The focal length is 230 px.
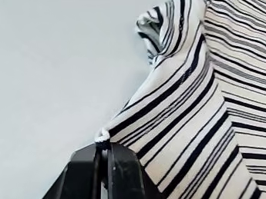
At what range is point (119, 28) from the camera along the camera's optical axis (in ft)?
0.546

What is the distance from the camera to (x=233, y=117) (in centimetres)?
17.3

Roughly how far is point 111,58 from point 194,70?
55 mm

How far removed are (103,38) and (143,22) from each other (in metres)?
0.031

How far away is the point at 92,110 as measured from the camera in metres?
0.122

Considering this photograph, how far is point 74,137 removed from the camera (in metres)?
0.111

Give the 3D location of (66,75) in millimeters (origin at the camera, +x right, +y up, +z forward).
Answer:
(-36, 13, 128)

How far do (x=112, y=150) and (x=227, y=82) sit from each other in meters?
0.134

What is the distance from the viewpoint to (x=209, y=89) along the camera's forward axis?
16.3 cm

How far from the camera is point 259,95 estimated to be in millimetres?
204

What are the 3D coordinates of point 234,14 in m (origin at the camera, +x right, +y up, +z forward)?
(0.094, 0.078, 0.245)

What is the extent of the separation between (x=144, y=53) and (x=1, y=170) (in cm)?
10.6

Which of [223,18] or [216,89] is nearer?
[216,89]

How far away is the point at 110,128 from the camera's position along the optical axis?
117mm

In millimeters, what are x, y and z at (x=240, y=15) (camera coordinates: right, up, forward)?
(101, 78, 251)

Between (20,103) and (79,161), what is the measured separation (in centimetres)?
5.1

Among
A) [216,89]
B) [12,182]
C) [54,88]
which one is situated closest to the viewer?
[12,182]

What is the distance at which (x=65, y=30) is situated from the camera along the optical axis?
0.141m

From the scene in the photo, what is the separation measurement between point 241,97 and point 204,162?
3.38 inches

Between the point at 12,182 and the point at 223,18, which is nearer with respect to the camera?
the point at 12,182

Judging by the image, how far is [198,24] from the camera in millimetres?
186

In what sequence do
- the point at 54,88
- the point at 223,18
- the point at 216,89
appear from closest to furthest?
the point at 54,88, the point at 216,89, the point at 223,18

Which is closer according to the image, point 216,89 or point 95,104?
point 95,104
